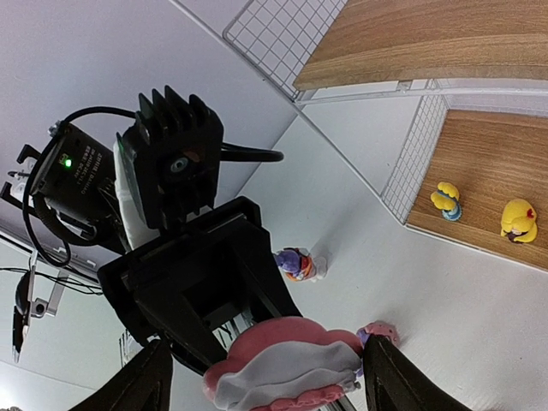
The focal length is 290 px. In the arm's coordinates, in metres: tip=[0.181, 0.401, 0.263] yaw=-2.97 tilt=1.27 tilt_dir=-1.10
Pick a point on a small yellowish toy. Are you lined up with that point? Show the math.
Small yellowish toy: pixel (446, 197)
Spot straight below the gripper: (442, 367)
Error right in the image: about 0.068 m
Error up in the image: about 0.159 m
Image right, in the arm's axes = (cos(yaw), sin(yaw)) = (cos(-2.97), sin(-2.97)) = (-0.985, -0.171)
Image up, in the arm's axes = (-sin(yaw), cos(yaw)) = (0.171, -0.985)
Move = error right * image right + error up * image up = 0.068 * (-0.985, -0.171) + 0.159 * (0.171, -0.985) = (-0.040, -0.168) m
New position = tip + move = (0.181, 0.401) + (-0.040, -0.168) = (0.141, 0.233) m
Distance to move = sqrt((-0.040)^2 + (-0.168)^2) = 0.173 m
Lined up (within 0.02 m)? 0.173 >= 0.02, so no
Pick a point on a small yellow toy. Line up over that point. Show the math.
Small yellow toy: pixel (518, 222)
Spot straight below the gripper: (442, 367)
Error right in the image: about 0.124 m
Error up in the image: about 0.092 m
Image right, in the arm's axes = (cos(yaw), sin(yaw)) = (cos(-2.97), sin(-2.97)) = (-0.985, -0.171)
Image up, in the arm's axes = (-sin(yaw), cos(yaw)) = (0.171, -0.985)
Move = error right * image right + error up * image up = 0.124 * (-0.985, -0.171) + 0.092 * (0.171, -0.985) = (-0.106, -0.112) m
New position = tip + move = (0.181, 0.401) + (-0.106, -0.112) = (0.075, 0.289) m
Distance to move = sqrt((-0.106)^2 + (-0.112)^2) = 0.154 m
Already lined up (within 0.02 m)? 0.154 >= 0.02, so no
